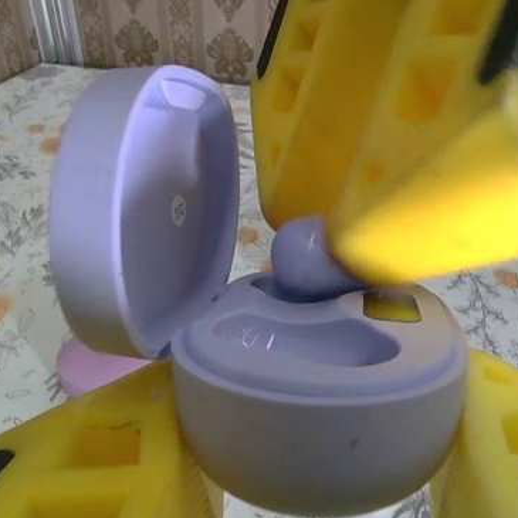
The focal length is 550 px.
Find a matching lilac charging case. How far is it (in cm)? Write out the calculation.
Pixel: (321, 408)
Edge pixels: (64, 138), (420, 485)
Apparent size = √((420 - 64)² + (485 - 138)²) = 497 px
Actual size ≈ 5.5 cm
Depth = focal length · actual size / apparent size = 550 · 5.5 / 497 = 6.1 cm
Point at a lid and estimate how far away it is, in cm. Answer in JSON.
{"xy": [145, 178], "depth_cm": 8.0}
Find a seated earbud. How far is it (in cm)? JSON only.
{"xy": [308, 274], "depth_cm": 9.0}
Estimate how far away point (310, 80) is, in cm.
10.4
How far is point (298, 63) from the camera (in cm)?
11.1
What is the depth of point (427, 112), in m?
0.083
